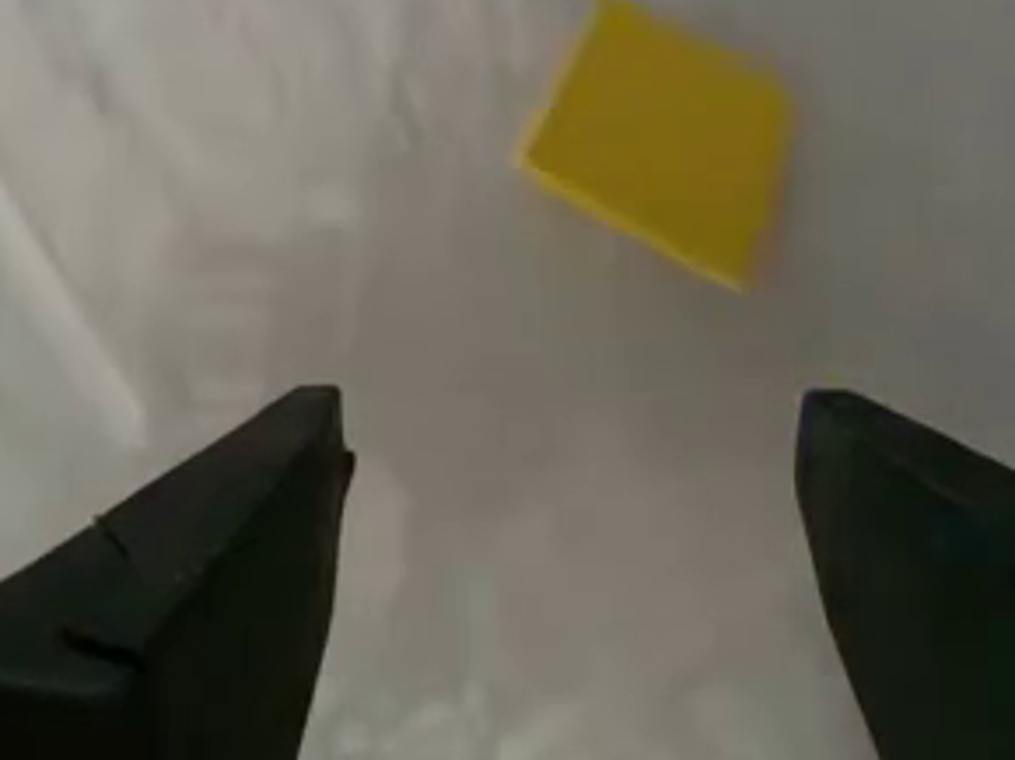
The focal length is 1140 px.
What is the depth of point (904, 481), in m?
0.084
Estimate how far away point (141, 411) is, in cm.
15.7
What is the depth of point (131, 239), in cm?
15.5
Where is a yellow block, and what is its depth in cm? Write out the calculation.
Location: (659, 138)
Endpoints: (557, 74), (781, 197)
Span in the image = √((781 − 557)² + (197 − 74)²) = 256 px
Actual span ≈ 3.4 cm
Distance = focal length × actual span ÷ span in the image = 1140 × 3.4 ÷ 256 = 15.1 cm
